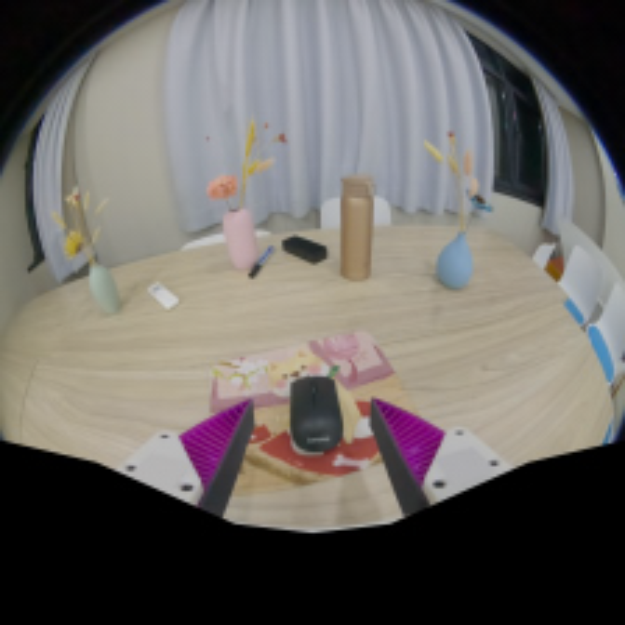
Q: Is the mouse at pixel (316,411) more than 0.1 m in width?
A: No
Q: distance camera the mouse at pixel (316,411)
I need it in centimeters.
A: Approx. 25.4 cm
